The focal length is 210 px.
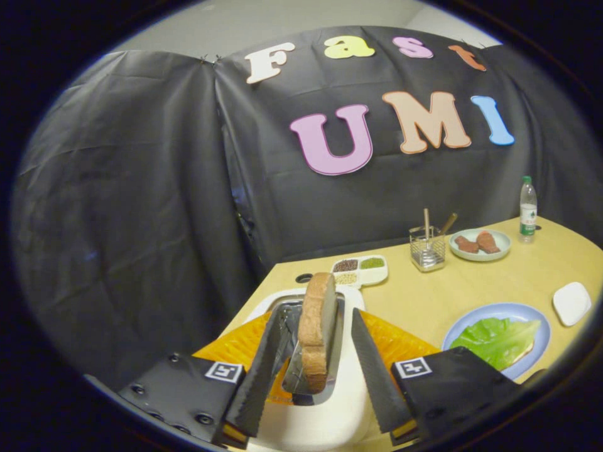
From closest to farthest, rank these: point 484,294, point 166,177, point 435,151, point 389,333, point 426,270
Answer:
point 389,333 < point 484,294 < point 426,270 < point 166,177 < point 435,151

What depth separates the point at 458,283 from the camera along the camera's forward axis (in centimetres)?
35.5

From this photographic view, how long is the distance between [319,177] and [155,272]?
70.7cm

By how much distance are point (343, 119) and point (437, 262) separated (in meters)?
0.68

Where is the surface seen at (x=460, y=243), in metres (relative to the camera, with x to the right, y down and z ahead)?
(0.495, 0.057, 0.505)

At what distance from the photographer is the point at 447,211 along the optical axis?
71.1 centimetres

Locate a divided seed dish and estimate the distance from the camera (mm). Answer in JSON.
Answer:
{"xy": [361, 270], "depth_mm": 550}

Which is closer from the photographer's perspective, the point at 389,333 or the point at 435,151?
the point at 389,333

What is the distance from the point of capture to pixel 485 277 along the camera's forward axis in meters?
0.33

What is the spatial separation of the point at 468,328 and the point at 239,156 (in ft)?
3.10

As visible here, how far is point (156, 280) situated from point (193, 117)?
0.73 meters

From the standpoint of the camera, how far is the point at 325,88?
0.69 m

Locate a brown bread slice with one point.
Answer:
(317, 323)

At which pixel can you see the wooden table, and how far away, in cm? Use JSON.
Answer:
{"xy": [444, 289], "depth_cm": 35.9}

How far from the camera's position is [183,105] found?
62.2 centimetres

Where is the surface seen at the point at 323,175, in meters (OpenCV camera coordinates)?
(0.083, -0.230, 0.791)

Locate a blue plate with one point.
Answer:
[522,312]

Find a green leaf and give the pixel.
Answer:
[497,339]

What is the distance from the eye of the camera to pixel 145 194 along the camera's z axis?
1.663ft

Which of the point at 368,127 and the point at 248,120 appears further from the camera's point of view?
the point at 248,120

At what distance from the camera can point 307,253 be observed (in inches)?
35.17

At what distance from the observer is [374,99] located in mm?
655

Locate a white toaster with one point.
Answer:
[318,411]
